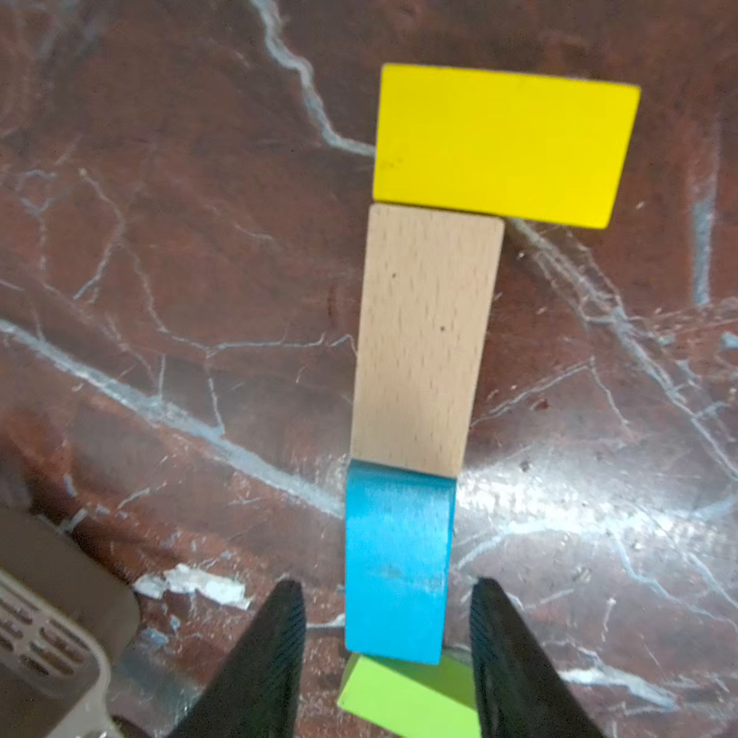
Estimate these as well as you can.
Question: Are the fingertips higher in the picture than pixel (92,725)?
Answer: Yes.

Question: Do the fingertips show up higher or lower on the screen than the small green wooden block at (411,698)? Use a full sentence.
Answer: In the picture, the fingertips appear higher than the small green wooden block at (411,698).

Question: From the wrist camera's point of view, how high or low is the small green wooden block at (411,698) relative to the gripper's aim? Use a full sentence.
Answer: The gripper's vertical error to the small green wooden block at (411,698), expressed in its own frame, is 6.1 centimetres down.

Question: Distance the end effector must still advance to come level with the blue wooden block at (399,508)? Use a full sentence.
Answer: Depth-wise, along the approach, the blue wooden block at (399,508) lies in front of the fingers by 2.0 centimetres.

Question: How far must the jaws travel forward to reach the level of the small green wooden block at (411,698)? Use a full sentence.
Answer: For the fingertips to be even with the small green wooden block at (411,698), the arm must advance 1.1 centimetres.

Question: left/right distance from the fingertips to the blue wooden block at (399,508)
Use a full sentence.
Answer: Taken left-right from the claw, the blue wooden block at (399,508) is located 0.3 centimetres to the right.

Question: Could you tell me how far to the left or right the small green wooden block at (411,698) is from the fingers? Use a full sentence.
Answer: I need to move sideways to line up with the small green wooden block at (411,698), and the move is 0.8 centimetres to the right.

